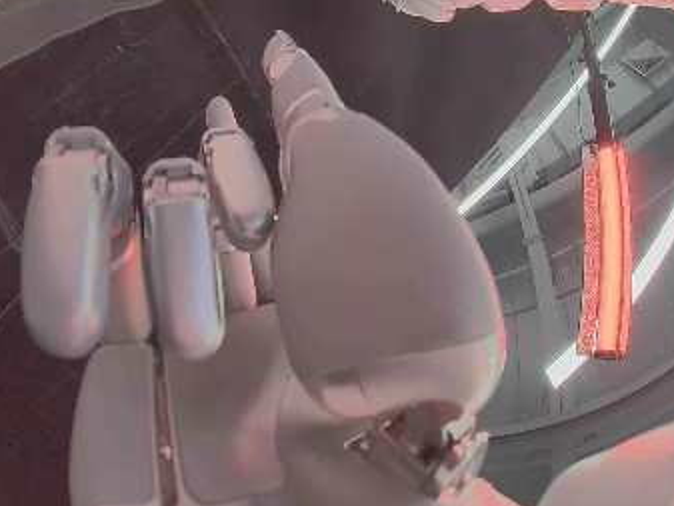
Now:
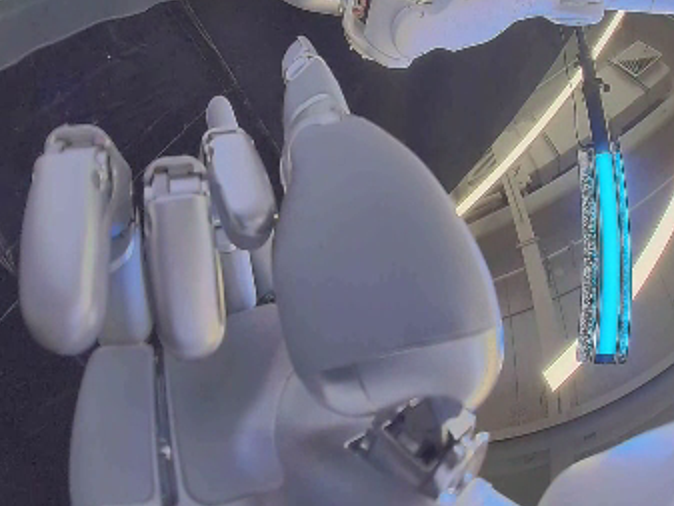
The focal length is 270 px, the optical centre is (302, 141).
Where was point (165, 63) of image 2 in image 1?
[174, 54]
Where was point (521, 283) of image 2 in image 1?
[525, 280]
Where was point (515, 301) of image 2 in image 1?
[519, 298]
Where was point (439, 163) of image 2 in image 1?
[443, 157]
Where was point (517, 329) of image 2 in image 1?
[520, 326]
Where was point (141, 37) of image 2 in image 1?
[151, 28]
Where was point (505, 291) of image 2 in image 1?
[509, 288]
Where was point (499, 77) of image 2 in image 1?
[505, 72]
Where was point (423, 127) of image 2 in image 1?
[428, 120]
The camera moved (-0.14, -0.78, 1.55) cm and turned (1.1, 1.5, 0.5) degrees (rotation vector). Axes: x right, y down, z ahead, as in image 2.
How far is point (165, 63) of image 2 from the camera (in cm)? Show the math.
Same point in image 1: (174, 54)
Lens distortion: too large to triangulate
Depth: about 75.7 cm
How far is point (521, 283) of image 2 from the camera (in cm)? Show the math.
Same point in image 1: (525, 280)
Lens distortion: too large to triangulate
Depth: about 199.4 cm
